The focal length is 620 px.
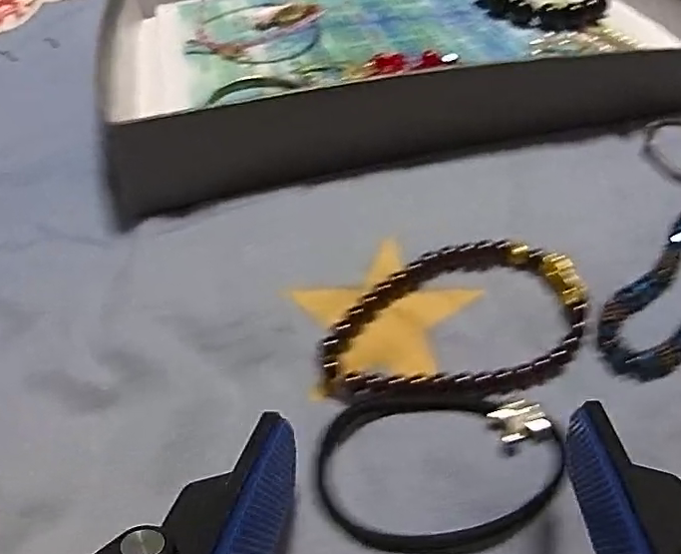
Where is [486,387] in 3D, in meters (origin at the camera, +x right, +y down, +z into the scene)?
(0.037, 0.029, 0.154)

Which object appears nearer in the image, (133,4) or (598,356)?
(598,356)

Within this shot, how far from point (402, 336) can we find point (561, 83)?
11.6 centimetres

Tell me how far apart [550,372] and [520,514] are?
4.2 cm

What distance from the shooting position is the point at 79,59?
0.930ft

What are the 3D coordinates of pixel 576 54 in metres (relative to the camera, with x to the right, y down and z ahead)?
(0.083, -0.080, 0.198)

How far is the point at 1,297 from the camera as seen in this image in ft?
0.559

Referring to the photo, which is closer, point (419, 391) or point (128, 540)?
point (128, 540)

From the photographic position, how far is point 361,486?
0.138 meters

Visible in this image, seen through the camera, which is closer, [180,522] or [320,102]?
[180,522]

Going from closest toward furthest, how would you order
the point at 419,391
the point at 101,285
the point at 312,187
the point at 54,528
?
the point at 54,528 < the point at 419,391 < the point at 101,285 < the point at 312,187

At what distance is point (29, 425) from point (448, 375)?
110mm

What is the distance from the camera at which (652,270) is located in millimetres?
175

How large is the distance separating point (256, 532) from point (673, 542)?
0.063m

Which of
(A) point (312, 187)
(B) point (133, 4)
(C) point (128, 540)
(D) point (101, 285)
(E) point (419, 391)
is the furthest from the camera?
(B) point (133, 4)

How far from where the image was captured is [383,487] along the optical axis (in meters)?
0.138

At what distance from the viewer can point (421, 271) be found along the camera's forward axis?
17.5 centimetres

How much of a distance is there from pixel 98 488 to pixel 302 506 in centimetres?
4.9

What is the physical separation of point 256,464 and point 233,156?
4.56 inches

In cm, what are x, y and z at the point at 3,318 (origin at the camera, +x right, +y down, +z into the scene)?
(-10.2, 1.2, 16.4)

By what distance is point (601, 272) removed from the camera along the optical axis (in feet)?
0.575

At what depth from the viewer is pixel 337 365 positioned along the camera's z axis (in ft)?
0.514

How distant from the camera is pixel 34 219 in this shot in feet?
0.653
